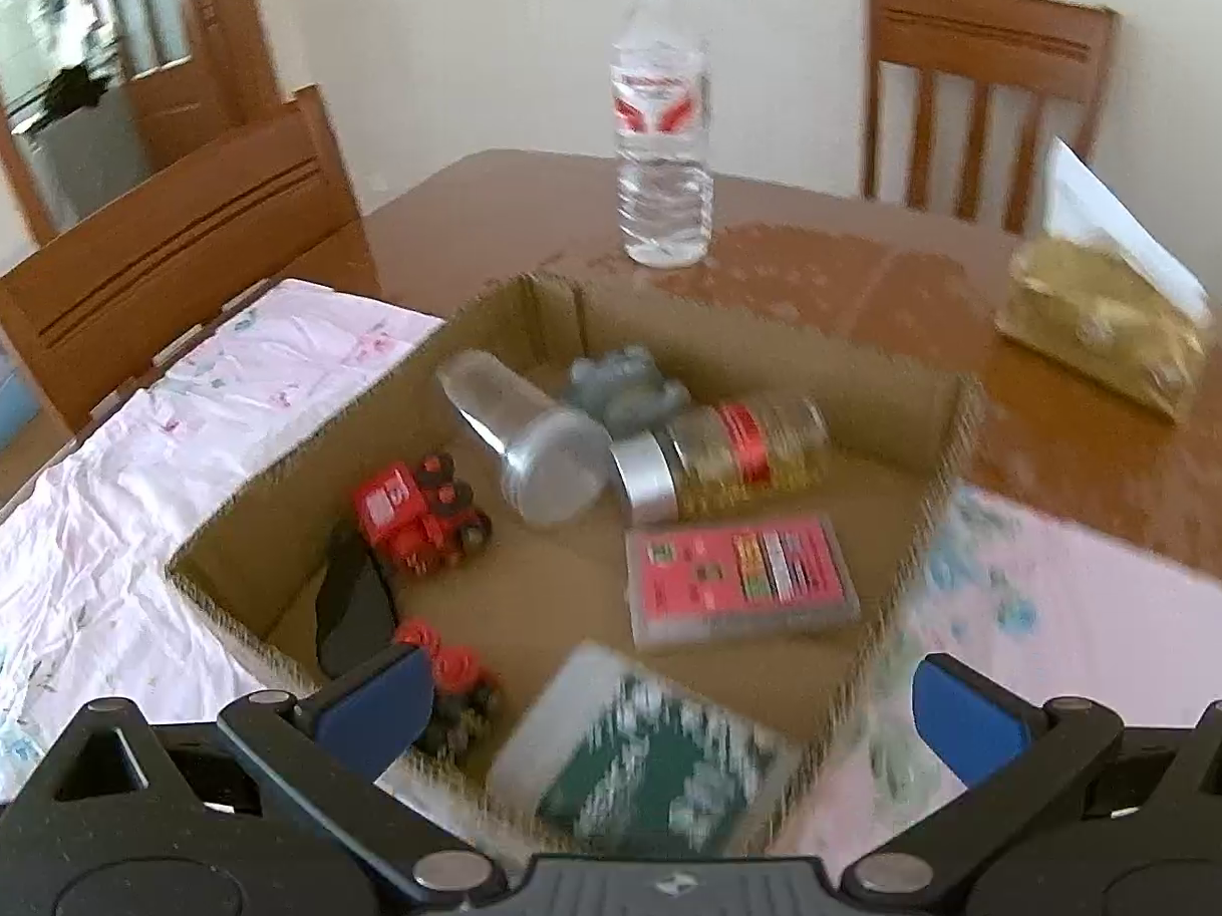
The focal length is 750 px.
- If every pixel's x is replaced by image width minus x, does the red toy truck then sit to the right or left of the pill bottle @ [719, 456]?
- Right.
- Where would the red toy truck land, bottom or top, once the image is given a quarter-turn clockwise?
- Top.
